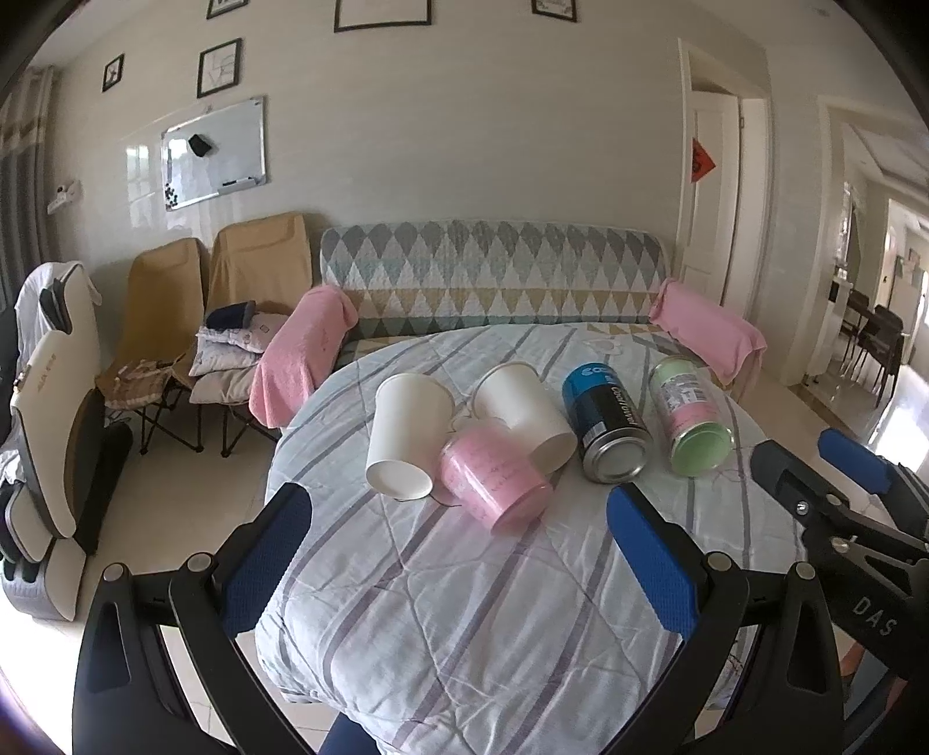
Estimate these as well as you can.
> camera frame: the location of the pink cup at (x=494, y=482) relative to the white paper cup at (x=407, y=436), as left/right, up/down, forward/back distances?
[A] left: 6.0 cm, then up: 2.5 cm, then back: 3.6 cm [B] left: 6.0 cm, then down: 2.5 cm, then back: 3.6 cm [C] right: 6.0 cm, then down: 2.5 cm, then back: 3.6 cm [D] right: 6.0 cm, then up: 2.5 cm, then back: 3.6 cm
C
> The gripper's maximum opening is 3 cm. Is the pink cup at (x=494, y=482) too wide to go between the fingers?
[A] Yes [B] No
A
